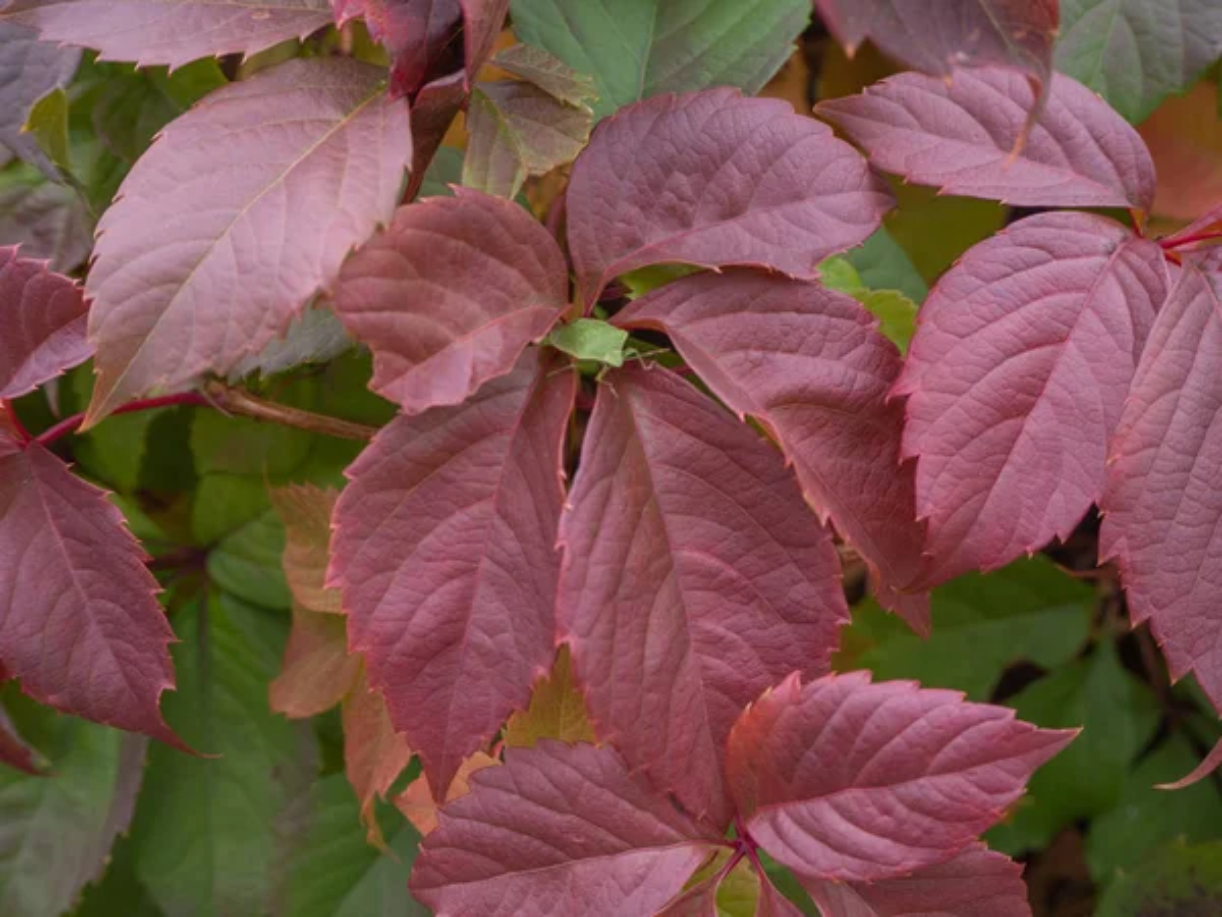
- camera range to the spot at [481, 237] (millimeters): 253
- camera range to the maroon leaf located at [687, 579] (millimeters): 256
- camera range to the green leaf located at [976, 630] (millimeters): 382
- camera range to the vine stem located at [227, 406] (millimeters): 308
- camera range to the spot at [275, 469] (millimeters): 348
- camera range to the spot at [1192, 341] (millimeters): 261
